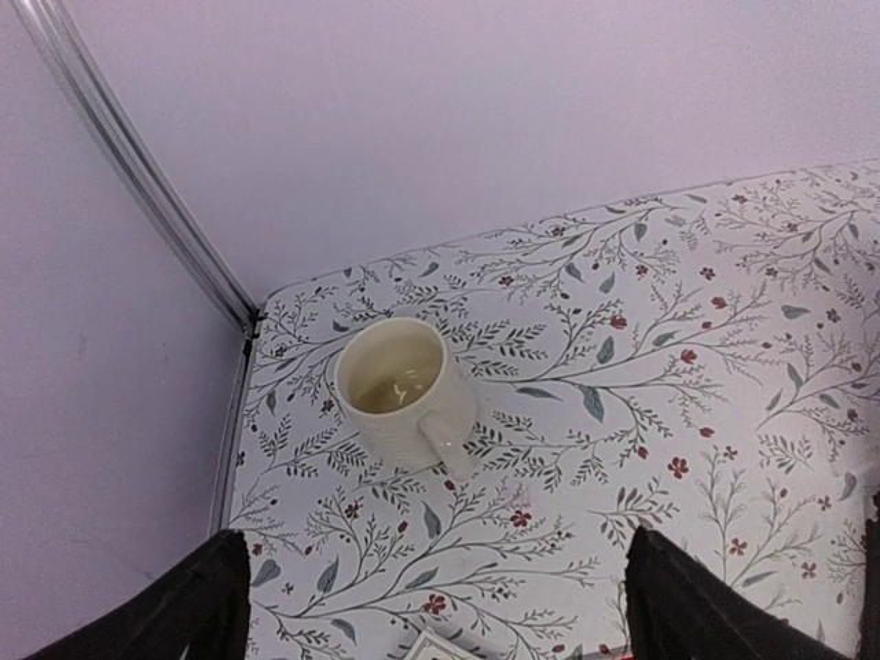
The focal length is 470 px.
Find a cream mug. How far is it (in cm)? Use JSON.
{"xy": [407, 363], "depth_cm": 39.5}
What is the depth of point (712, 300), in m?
0.400
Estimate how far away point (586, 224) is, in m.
0.510
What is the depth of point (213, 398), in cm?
50.2
